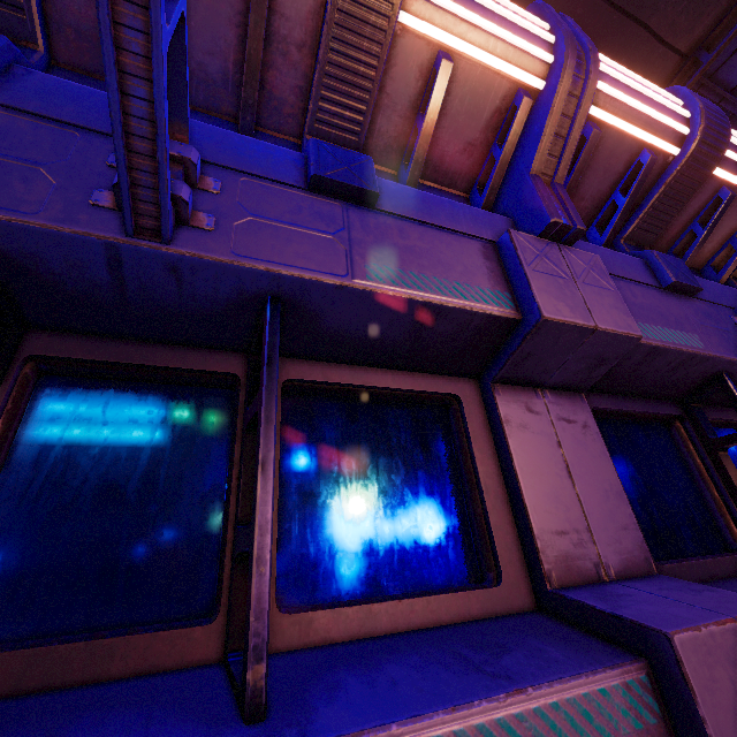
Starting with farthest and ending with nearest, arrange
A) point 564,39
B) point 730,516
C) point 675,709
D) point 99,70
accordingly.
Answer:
point 730,516
point 564,39
point 99,70
point 675,709

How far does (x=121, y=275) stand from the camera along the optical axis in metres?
1.63

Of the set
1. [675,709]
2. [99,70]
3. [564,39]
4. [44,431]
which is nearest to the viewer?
[675,709]

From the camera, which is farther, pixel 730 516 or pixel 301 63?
pixel 730 516

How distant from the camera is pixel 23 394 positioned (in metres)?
1.69

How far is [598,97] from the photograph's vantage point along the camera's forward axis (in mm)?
2822

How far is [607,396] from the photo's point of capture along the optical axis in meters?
3.09

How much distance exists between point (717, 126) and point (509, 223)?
219cm

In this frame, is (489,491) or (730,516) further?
(730,516)

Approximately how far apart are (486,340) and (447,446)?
75cm

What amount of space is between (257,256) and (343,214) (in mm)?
654

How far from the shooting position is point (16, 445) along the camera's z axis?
1.65 m

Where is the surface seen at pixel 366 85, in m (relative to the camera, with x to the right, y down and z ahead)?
(-0.01, -1.84, 2.39)

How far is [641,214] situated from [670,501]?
258cm

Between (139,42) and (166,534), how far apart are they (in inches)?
73.3

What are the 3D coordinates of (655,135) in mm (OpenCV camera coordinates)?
(2412, -1958, 3094)

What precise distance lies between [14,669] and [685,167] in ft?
17.1

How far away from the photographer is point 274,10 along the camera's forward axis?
2.15 metres

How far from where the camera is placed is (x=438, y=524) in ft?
7.16

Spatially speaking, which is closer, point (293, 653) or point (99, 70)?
point (293, 653)

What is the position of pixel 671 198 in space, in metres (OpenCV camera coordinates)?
(2.81, -1.57, 3.42)

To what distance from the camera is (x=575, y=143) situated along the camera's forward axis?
107 inches

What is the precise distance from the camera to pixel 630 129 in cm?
299
